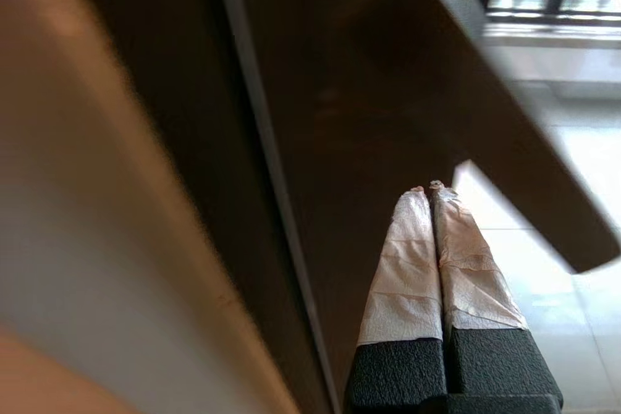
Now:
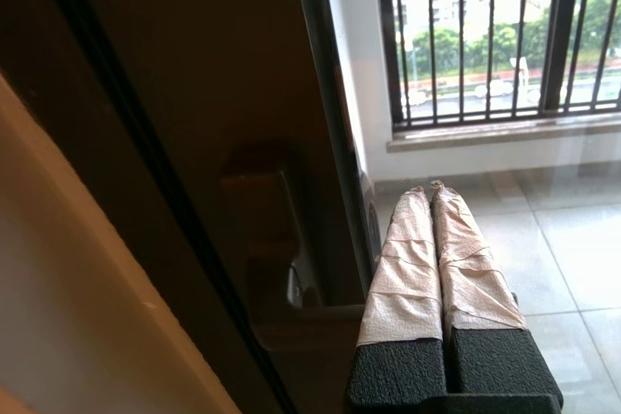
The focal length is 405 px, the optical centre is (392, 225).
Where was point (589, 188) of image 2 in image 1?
[579, 106]
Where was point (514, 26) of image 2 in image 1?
out of view
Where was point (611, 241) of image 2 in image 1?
[593, 163]
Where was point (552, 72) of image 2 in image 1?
out of view
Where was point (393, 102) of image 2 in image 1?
out of view
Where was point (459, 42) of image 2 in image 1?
out of view
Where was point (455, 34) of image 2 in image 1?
out of view
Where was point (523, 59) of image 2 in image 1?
out of view
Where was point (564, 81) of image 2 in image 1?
out of view
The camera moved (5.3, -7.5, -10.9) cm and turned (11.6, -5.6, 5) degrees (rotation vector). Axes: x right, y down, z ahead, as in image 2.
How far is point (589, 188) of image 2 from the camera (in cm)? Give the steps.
In image 1: (579, 106)
Lens distortion: small
Corrected for the turn = (579, 106) rotated by (-11.6, 5.6, -5) degrees = (612, 170)
Disparity in x = 612 - 589 = 23 px
Pixels from centre = 612 - 392 = 220 px
Depth = (focal length * move right - pixels from centre * move ahead) / disparity = (405 * 5.3 - 220 * (-10.9)) / 23 = (2146.5 - (-2398)) / 23 = 4544.5 / 23 = 197.6 cm
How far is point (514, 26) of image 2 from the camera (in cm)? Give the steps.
In image 1: out of view, so can't triangulate
Estimated depth: about 194.1 cm
